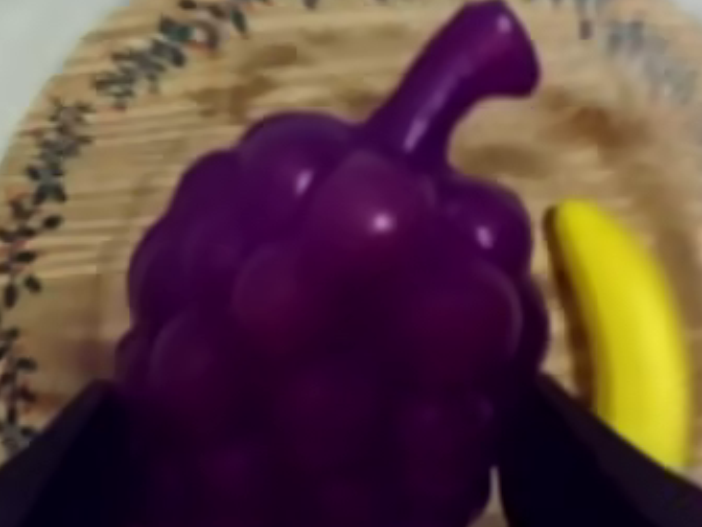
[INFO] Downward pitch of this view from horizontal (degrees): 85
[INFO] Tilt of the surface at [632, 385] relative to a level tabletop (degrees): 22
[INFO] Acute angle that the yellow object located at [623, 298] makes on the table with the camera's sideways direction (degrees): 77
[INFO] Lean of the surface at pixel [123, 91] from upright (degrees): 82
